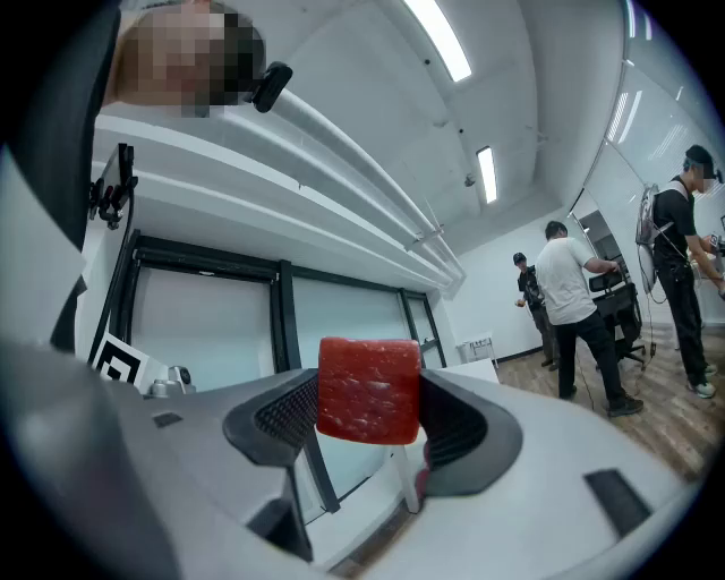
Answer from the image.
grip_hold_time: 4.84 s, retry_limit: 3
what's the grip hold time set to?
The grip hold time is 4.84 s.

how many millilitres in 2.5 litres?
2500 ml

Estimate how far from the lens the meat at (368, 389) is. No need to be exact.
Seen from the camera, the meat at (368, 389) lies at a depth of 0.1 m.

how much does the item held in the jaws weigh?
can't tell from a photo

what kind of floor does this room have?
wood-look planks

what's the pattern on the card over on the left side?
black and white square marker

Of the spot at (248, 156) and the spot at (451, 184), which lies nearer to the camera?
Looking at the spot at (248, 156) and the spot at (451, 184), what sits nearer the lens is the spot at (248, 156).

